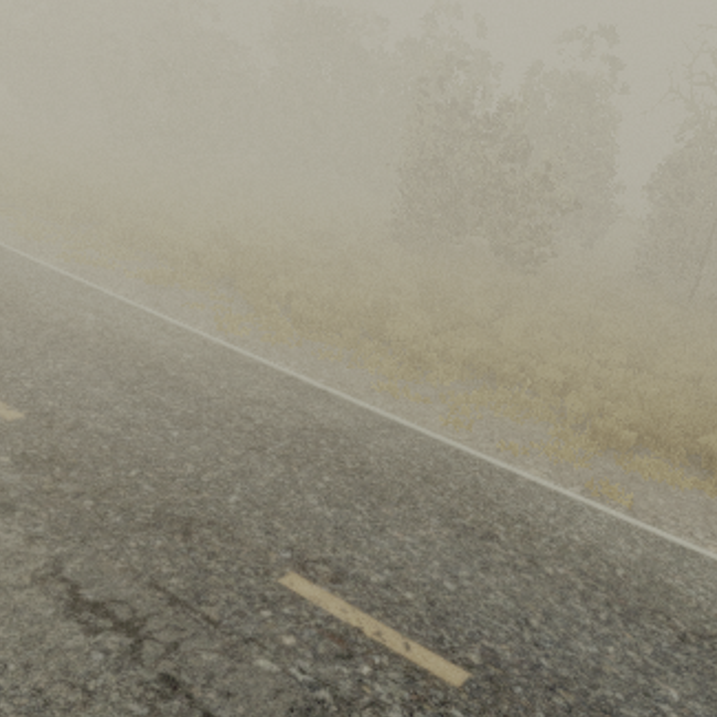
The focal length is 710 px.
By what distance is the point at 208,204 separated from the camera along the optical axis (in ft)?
70.8

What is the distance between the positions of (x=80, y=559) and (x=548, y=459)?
5711 millimetres

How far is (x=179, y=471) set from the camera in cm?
672

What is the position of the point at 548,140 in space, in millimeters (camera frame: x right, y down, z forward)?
(6734, -7405, 25745)

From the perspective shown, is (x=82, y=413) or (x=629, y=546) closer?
(x=629, y=546)

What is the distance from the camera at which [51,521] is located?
5701mm

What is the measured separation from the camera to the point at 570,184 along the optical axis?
24.5 m

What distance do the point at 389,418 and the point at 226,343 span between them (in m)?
3.05

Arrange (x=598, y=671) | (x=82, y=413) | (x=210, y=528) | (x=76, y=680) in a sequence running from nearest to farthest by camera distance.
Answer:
(x=76, y=680) < (x=598, y=671) < (x=210, y=528) < (x=82, y=413)

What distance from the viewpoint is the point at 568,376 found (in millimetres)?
11899

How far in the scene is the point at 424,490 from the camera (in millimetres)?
7068

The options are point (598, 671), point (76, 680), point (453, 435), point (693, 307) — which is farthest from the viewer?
point (693, 307)

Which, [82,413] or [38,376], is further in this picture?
[38,376]

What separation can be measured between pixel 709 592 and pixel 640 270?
59.3 feet

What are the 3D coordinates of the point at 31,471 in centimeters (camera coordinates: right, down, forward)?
(-276, 102, 639)

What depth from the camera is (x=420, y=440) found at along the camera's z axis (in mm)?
8412

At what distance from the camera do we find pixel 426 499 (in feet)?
22.6

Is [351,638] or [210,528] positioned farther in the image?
[210,528]

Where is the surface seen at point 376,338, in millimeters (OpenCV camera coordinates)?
(356, -272, 12601)

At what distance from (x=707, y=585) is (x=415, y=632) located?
3114 millimetres

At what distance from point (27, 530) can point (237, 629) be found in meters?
1.93

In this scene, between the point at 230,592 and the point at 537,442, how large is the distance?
5453 millimetres

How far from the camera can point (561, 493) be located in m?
7.61
